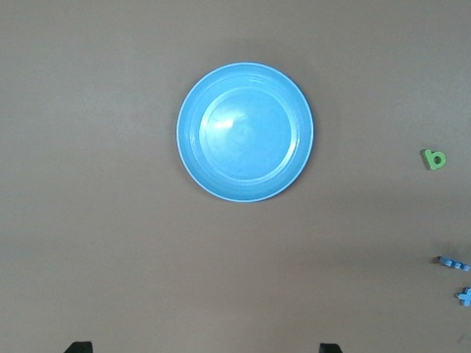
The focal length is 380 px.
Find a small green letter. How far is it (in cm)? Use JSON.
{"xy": [434, 158], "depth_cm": 56.0}
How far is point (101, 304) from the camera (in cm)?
65.6
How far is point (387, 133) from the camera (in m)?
0.562
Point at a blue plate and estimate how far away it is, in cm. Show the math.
Location: (244, 130)
Edges: (245, 63), (245, 201)
Size in the image = 201 - 63 = 138 px
Real size ~ 19.8 cm
Depth = focal length * real size / size in the image = 380 * 19.8 / 138 = 54.5 cm
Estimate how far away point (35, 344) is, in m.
0.683
